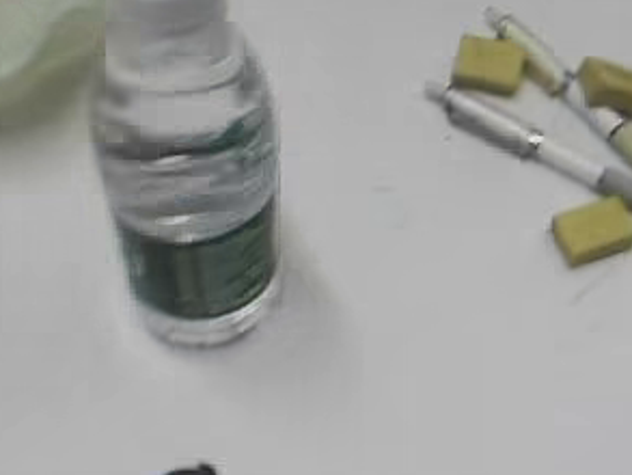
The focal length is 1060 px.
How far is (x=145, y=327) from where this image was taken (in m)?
0.42

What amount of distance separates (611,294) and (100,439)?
0.21 metres

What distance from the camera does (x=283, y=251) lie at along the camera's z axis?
44.2cm

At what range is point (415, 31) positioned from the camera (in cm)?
51.2

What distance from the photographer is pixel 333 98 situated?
0.49 m

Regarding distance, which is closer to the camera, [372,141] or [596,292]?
[596,292]

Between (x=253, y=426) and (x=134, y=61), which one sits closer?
(x=134, y=61)

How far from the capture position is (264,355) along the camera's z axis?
1.364 feet

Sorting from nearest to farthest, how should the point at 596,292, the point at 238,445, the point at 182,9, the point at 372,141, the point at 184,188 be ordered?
the point at 182,9 < the point at 184,188 < the point at 238,445 < the point at 596,292 < the point at 372,141

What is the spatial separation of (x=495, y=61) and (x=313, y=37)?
0.09 metres

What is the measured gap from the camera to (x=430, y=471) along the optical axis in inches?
15.35

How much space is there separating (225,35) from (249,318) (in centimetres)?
13.2

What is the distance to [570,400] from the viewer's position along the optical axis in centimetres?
40.6

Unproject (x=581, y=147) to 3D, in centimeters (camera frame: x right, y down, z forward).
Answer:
(12.1, -4.1, 47.5)

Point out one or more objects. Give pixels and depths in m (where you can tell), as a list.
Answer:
- bottle (184, 147): 0.321 m
- plate (52, 20)

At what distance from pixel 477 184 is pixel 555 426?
0.12 metres

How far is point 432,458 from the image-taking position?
1.289ft

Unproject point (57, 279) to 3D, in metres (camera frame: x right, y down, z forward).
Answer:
(-0.102, 0.017, 0.434)
